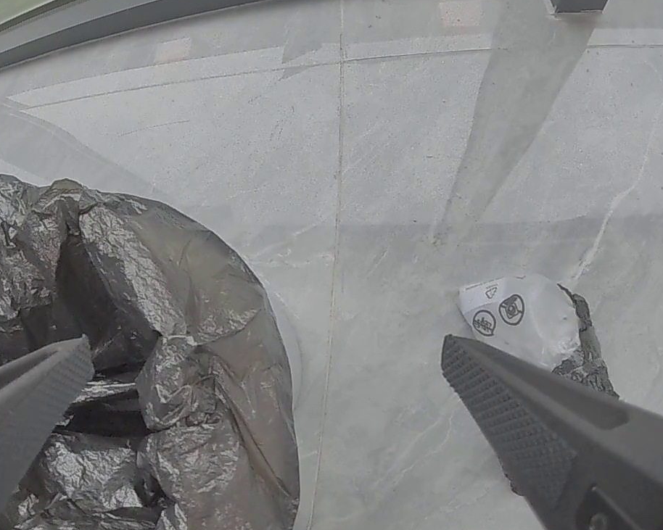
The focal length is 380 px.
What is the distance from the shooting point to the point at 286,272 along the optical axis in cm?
38.1

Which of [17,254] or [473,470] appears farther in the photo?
[473,470]

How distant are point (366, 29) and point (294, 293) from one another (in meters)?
0.311

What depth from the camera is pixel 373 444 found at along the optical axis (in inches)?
13.84

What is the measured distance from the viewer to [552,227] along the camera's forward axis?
0.337 metres

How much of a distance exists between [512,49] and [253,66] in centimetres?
30.7

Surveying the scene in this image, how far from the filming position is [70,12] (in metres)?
0.440

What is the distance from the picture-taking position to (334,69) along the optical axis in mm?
390

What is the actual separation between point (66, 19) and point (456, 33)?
2.047 feet

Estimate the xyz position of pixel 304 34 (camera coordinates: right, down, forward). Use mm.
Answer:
(-26, -279, 402)

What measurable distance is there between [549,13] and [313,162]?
32.7 cm

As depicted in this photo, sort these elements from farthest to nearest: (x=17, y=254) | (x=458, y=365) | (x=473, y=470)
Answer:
(x=473, y=470)
(x=17, y=254)
(x=458, y=365)

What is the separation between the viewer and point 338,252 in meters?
0.372

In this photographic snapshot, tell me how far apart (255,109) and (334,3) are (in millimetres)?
175

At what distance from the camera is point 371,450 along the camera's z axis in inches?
13.82

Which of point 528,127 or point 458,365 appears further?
point 528,127

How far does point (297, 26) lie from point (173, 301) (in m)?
0.409

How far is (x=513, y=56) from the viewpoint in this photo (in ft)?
1.151

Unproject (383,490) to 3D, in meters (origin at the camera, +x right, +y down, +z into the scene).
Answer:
(0.053, 0.210, 0.346)

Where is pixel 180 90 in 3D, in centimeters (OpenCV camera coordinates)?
(-19.7, -22.3, 42.9)

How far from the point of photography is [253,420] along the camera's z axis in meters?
0.143

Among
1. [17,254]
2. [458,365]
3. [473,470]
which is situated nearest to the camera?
[458,365]

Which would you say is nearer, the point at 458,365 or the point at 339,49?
the point at 458,365
